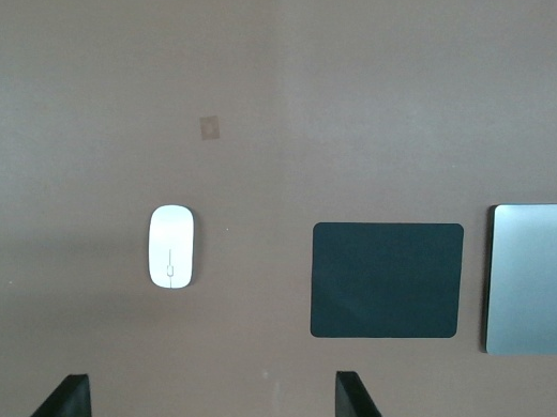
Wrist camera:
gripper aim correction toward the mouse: 8.2cm left, 2.8cm up
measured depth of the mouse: 54.8cm
